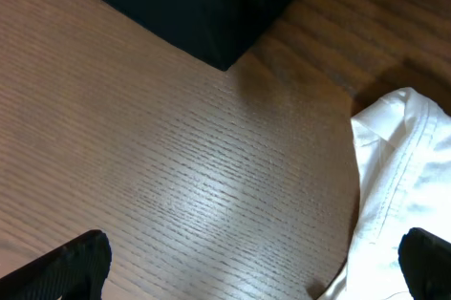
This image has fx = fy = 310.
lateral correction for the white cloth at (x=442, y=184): right
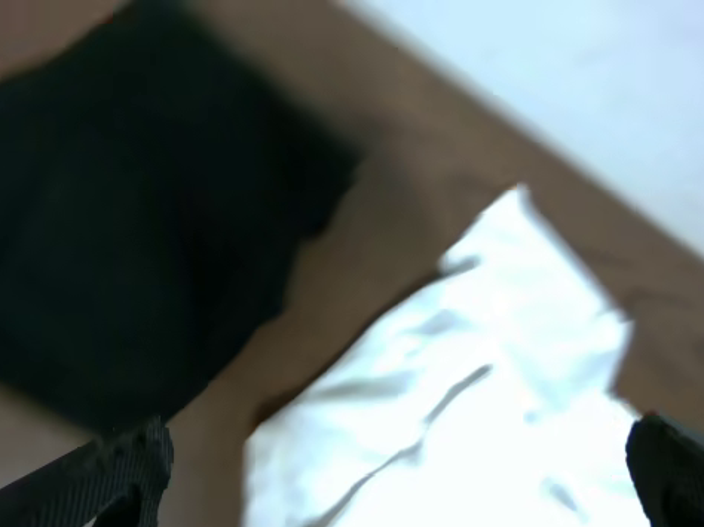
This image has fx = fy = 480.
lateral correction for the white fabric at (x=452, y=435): right
